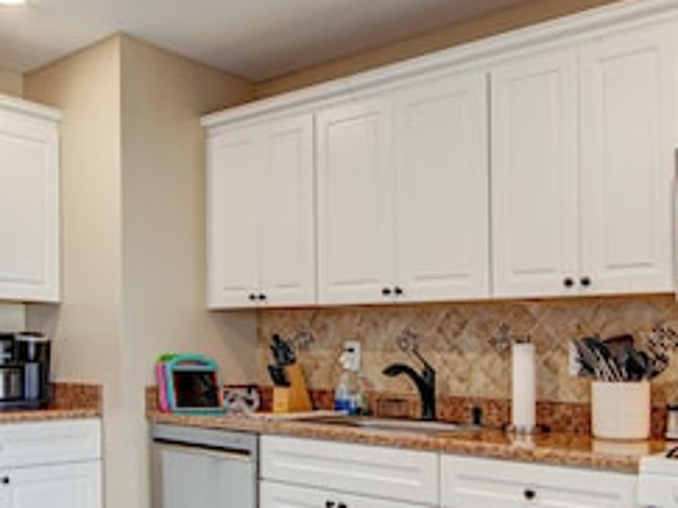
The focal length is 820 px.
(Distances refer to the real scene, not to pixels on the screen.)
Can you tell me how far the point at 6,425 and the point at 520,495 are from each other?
2.11 m

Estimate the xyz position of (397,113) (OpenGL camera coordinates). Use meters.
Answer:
(0.23, 0.53, -3.25)

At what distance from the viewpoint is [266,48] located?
3.91 metres

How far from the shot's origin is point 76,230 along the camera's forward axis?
3.79 metres

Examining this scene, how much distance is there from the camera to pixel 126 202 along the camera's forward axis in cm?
361

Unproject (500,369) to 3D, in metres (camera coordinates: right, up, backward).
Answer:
(0.64, -0.47, -3.23)

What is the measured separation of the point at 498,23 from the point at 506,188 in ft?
2.96

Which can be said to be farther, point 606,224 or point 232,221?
point 232,221

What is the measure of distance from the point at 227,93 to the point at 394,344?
1.56 metres

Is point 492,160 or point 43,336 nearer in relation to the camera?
point 492,160

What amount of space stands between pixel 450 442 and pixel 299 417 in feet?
3.60

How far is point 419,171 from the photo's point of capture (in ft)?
10.4

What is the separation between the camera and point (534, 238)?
2838 millimetres

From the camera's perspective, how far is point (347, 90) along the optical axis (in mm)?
3420

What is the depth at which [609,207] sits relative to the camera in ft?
8.77

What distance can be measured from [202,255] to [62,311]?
0.70m

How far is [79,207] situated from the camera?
379cm

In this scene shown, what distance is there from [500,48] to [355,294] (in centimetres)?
107

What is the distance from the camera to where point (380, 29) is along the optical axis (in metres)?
3.68

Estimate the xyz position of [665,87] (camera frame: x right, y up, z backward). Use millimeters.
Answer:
(1001, 499, -2595)
